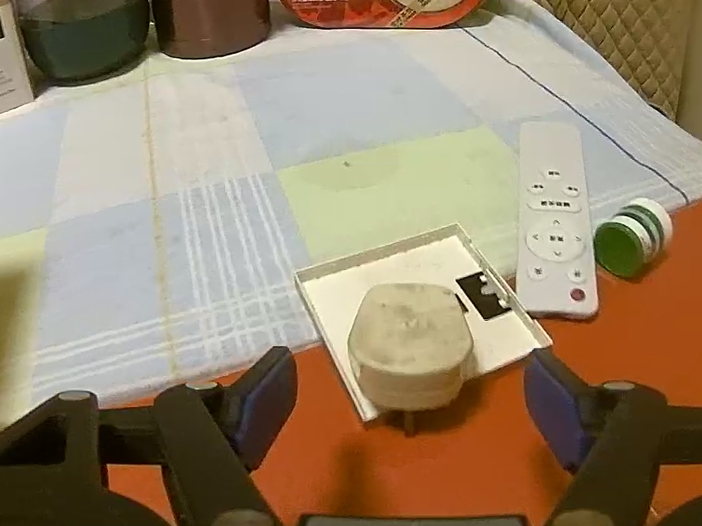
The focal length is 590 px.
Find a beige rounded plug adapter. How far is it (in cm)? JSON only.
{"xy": [410, 346], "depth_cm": 20.0}
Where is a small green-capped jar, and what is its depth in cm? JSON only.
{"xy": [634, 236], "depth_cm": 26.9}
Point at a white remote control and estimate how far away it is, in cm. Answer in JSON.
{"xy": [556, 221], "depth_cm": 29.6}
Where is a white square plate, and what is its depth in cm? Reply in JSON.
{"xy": [403, 264], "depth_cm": 28.6}
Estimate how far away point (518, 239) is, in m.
0.29
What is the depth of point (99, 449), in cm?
7.2
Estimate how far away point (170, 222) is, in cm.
30.6
